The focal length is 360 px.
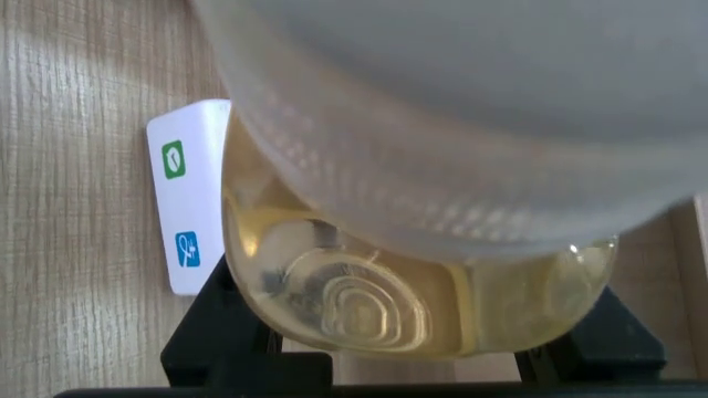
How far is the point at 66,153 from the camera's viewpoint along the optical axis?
16.4cm

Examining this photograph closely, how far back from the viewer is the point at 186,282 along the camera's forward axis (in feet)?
0.589

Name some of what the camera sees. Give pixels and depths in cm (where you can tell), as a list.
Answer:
- scanner [188, 199]: 17.5 cm
- bottle [420, 276]

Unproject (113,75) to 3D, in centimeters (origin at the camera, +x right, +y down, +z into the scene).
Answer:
(-12.3, -6.2, 18.4)

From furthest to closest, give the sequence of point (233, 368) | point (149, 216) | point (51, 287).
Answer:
point (149, 216)
point (51, 287)
point (233, 368)

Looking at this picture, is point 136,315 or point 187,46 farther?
point 187,46

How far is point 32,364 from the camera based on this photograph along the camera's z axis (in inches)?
5.74

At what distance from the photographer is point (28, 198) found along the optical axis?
5.97 inches

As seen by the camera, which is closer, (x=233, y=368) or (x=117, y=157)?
(x=233, y=368)

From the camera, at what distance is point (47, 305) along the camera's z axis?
0.152 metres

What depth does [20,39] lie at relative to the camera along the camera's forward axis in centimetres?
15.7

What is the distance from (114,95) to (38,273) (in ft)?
0.298

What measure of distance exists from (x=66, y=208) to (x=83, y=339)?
0.059m

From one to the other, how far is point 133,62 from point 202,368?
0.611 feet

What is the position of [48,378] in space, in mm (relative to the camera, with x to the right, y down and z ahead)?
(-127, 76, 149)

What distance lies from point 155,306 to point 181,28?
0.534ft

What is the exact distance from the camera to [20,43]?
0.514 feet

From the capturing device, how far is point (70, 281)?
159mm
